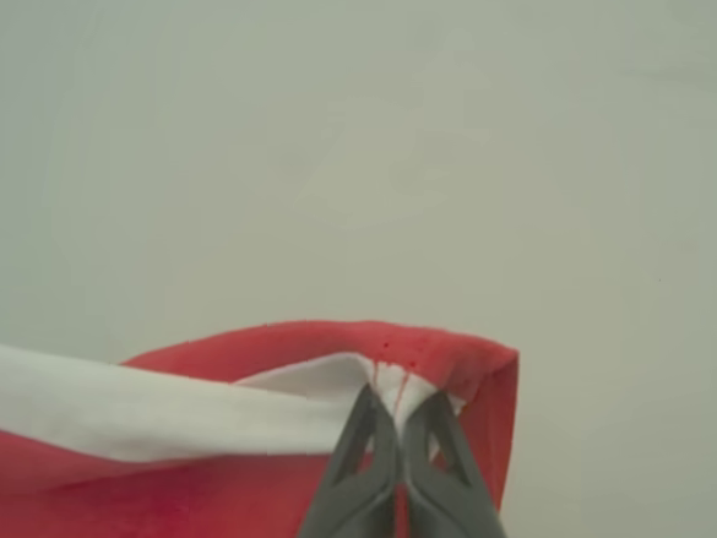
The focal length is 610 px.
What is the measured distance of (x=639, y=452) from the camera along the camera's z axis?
1.414 feet

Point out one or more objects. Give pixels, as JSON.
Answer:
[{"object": "white band", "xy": [6, 384]}]

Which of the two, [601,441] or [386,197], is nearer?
[386,197]

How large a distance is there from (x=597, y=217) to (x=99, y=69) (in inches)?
12.43

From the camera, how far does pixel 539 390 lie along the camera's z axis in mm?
451

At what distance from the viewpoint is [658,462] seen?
426 mm

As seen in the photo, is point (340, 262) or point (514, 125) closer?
point (514, 125)

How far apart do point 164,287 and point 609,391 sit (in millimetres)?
328

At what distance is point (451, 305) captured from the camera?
1.344 feet

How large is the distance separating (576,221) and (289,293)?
0.197 metres

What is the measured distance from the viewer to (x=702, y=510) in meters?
0.416

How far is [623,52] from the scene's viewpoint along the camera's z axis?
0.328 m

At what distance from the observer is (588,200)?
1.113 ft

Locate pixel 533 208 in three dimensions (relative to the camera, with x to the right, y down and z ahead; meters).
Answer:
(0.103, -0.035, 0.353)

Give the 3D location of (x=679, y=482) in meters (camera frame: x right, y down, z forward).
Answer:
(0.250, 0.163, 0.421)

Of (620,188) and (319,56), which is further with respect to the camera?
(319,56)

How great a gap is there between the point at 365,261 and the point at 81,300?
0.180 meters

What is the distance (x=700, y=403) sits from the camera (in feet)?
1.350
